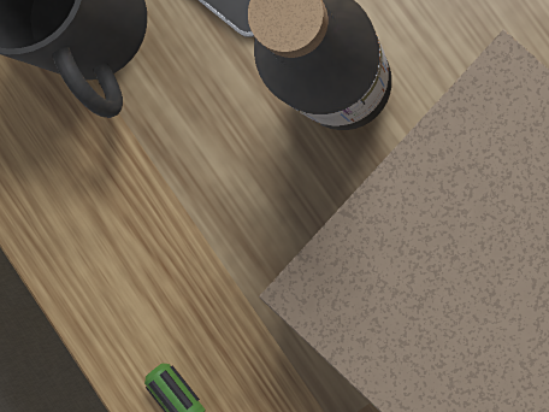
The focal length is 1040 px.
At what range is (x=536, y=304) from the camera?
532 mm

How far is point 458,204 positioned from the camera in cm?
53.8

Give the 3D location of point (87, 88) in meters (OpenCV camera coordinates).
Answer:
(-0.101, -0.063, 0.566)

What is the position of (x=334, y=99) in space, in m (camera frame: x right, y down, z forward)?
(0.028, -0.050, 0.490)

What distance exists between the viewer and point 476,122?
0.54m

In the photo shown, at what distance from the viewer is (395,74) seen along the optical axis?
2.067 feet

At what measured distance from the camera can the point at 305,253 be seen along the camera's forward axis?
0.55 meters

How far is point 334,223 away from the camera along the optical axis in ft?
1.80

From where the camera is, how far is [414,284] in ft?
1.78

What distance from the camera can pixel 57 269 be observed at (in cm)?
66.6

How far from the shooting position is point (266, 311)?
644 mm
